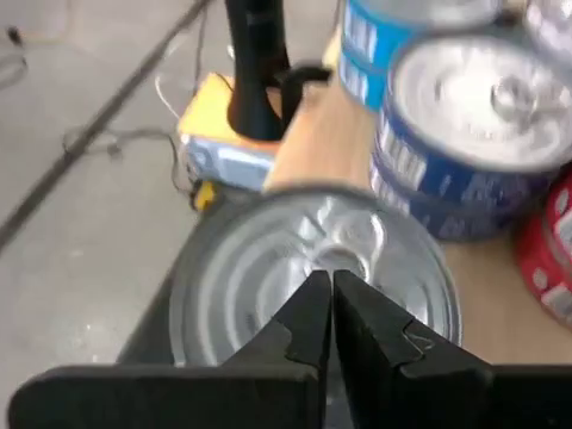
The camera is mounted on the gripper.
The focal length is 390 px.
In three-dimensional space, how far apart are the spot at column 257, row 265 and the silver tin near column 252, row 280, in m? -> about 0.005 m
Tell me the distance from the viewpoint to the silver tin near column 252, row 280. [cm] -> about 12.2 cm
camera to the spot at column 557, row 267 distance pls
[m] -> about 0.153 m
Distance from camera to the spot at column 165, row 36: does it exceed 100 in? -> no
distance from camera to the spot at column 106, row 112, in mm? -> about 1606 mm
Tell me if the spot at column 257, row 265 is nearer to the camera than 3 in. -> no
